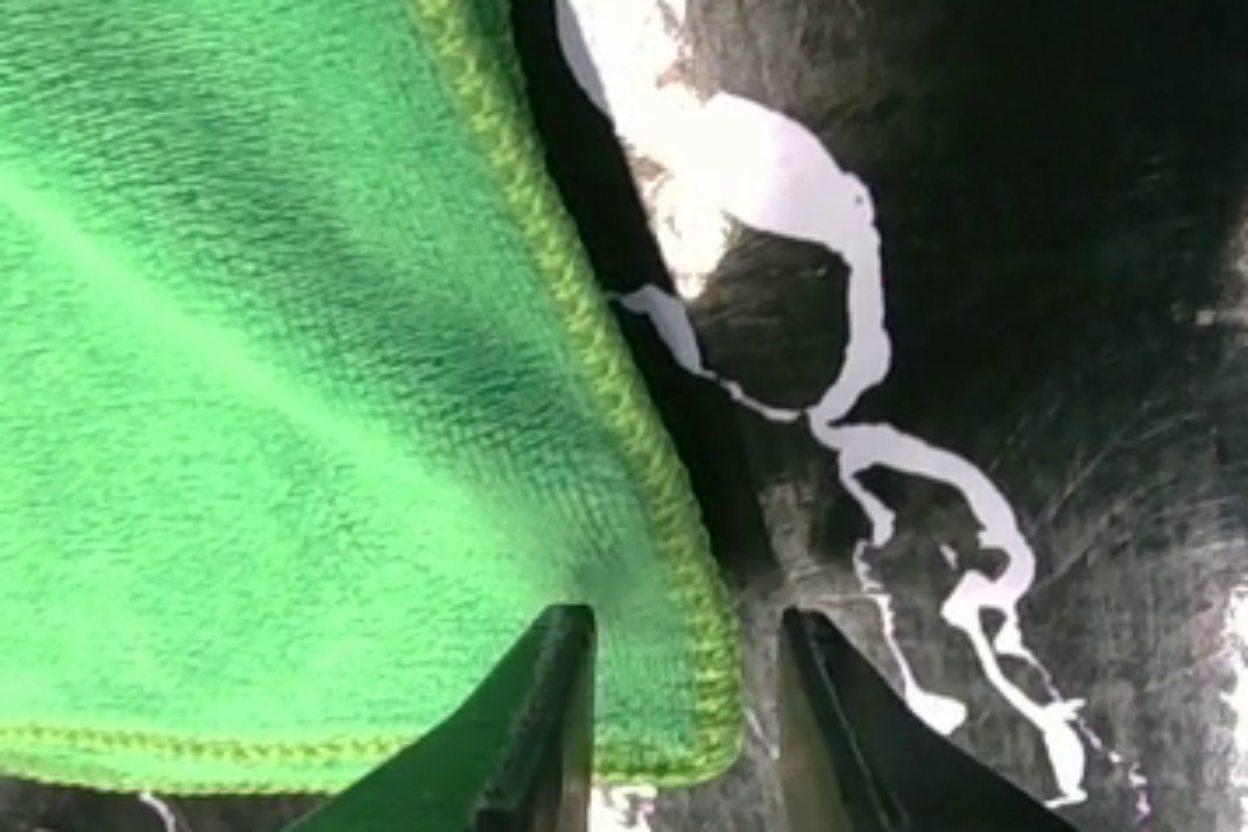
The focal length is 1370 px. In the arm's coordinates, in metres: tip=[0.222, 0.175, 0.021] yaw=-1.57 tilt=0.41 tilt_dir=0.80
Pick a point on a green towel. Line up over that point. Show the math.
Green towel: pixel (99, 365)
Going straight down, the gripper lands at: (691, 625)
Offset right in the image ≈ -0.070 m
Offset up in the image ≈ 0.023 m
Image right, in the arm's axes = (cos(yaw), sin(yaw)) = (cos(-1.57), sin(-1.57)) = (0.001, -1.000)
Image up, in the arm's axes = (-sin(yaw), cos(yaw)) = (1.000, 0.001)
Move = offset right × image right + offset up × image up = -0.070 × (0.001, -1.000) + 0.023 × (1.000, 0.001) = (0.023, 0.070) m
Target = tip + move = (0.222, 0.175) + (0.023, 0.070) = (0.245, 0.245) m
Distance to move = √(0.023² + 0.070²) = 0.074 m
Lined up already (within 0.02 m)? 0.074 ≥ 0.02, so no
